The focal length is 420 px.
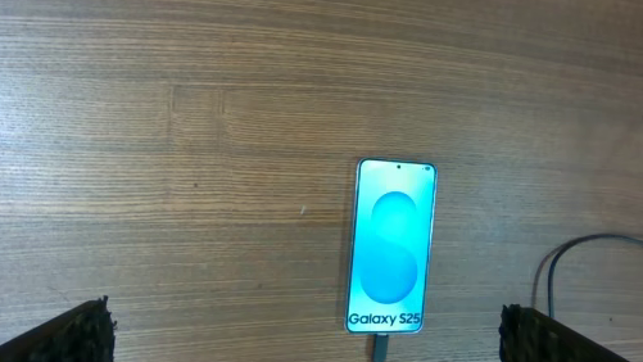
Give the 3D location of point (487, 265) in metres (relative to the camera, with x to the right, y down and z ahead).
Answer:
(0.152, 0.077, 0.383)

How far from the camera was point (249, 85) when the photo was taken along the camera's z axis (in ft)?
1.06

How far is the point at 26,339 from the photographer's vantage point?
0.231 feet

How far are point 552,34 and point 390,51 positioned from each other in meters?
0.16

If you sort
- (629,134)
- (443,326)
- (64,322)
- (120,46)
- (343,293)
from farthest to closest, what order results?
1. (629,134)
2. (443,326)
3. (343,293)
4. (120,46)
5. (64,322)

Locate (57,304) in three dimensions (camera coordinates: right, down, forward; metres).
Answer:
(-0.192, 0.090, 0.296)

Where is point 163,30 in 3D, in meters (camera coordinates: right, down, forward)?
(-0.117, -0.112, 0.304)

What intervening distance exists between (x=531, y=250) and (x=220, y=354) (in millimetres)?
296

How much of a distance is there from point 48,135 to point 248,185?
145 mm

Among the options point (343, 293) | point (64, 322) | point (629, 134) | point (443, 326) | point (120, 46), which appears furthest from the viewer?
point (629, 134)

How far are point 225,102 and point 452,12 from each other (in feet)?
0.69

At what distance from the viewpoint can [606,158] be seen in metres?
0.41

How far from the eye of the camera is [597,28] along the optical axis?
0.40m

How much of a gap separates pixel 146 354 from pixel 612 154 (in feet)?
1.51

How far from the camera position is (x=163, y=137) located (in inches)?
12.14

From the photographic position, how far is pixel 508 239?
0.39 m

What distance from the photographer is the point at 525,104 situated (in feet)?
1.26

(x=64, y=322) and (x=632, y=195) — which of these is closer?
(x=64, y=322)

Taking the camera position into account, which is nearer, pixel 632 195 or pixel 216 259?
pixel 216 259

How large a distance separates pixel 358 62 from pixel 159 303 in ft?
0.81

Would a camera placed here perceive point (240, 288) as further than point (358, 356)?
No

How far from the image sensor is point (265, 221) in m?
0.33

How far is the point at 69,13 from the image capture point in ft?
0.95
